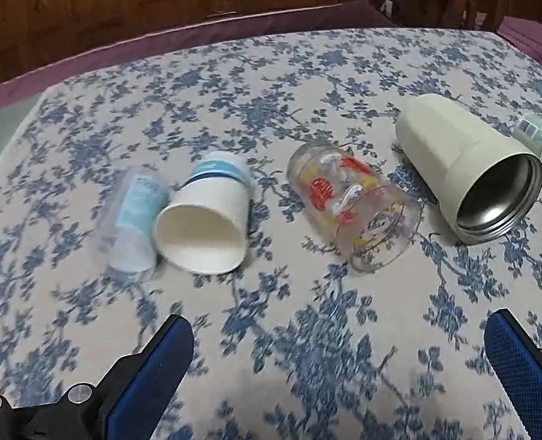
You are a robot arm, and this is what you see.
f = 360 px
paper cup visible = Y
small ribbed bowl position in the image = small ribbed bowl not visible
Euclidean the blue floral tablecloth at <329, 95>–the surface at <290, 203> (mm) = 203
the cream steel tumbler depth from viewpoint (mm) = 229
